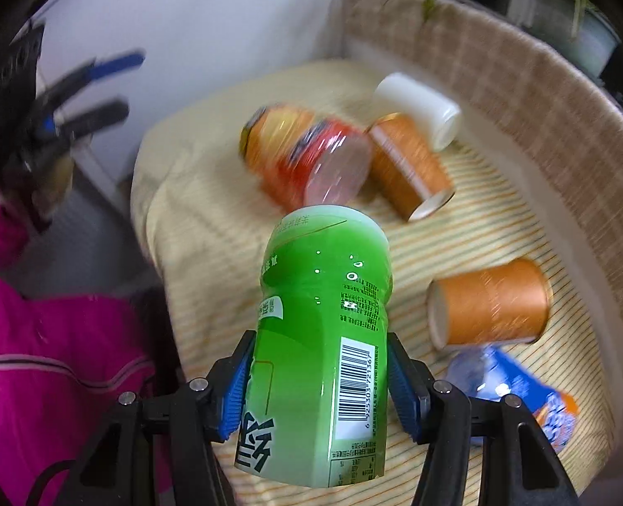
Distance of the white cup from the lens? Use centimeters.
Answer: 21.8 cm
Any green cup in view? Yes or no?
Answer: yes
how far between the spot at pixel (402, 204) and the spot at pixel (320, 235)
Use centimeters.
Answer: 12.0 cm
